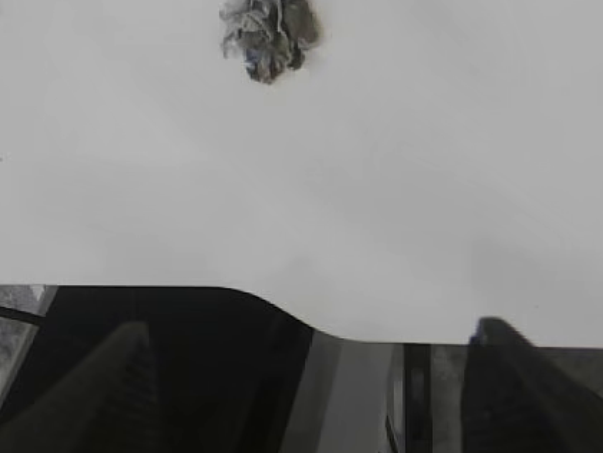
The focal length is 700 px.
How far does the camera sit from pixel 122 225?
0.304 metres

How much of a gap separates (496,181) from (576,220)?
3.4 centimetres

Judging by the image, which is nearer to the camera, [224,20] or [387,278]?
[224,20]

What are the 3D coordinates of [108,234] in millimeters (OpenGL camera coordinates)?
(-84, -3, -306)

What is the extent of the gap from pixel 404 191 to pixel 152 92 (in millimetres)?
109

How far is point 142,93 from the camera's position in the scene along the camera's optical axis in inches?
11.12

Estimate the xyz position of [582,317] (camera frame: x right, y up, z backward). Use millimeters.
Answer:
(113, -36, -283)

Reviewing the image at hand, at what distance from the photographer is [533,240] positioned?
0.276m

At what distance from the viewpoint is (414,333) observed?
29.8 centimetres

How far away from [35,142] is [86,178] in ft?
0.085

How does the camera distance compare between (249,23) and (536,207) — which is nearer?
(249,23)

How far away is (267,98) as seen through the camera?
0.275 m

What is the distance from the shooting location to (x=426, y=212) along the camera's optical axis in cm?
28.0

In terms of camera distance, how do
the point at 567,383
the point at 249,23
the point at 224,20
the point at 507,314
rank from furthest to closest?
the point at 507,314, the point at 224,20, the point at 249,23, the point at 567,383

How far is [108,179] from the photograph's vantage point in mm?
297

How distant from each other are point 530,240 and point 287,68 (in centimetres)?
11.6

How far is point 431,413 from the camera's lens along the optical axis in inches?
45.11

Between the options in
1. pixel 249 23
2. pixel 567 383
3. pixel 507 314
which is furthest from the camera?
pixel 507 314

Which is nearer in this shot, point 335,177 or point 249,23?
point 249,23

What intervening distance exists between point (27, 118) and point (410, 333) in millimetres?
184

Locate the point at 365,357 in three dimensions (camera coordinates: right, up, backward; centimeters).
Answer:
(8.0, -16.3, -88.3)

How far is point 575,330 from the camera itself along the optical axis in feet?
0.937

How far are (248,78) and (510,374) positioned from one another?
0.199m
